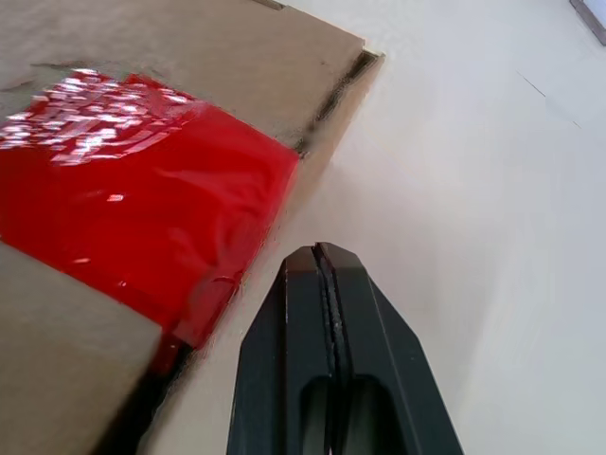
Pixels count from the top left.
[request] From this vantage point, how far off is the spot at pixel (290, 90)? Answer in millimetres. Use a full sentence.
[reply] The estimated depth of the spot at pixel (290, 90) from the camera is 99 mm.
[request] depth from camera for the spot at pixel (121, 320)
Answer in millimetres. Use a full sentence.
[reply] The distance from the camera to the spot at pixel (121, 320) is 67 mm.
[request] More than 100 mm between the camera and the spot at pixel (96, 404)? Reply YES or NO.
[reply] NO
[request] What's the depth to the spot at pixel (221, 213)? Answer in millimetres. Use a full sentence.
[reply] The z-distance from the camera to the spot at pixel (221, 213) is 78 mm.
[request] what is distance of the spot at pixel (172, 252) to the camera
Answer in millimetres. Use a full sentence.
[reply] From the look of it, the spot at pixel (172, 252) is 73 mm from the camera.
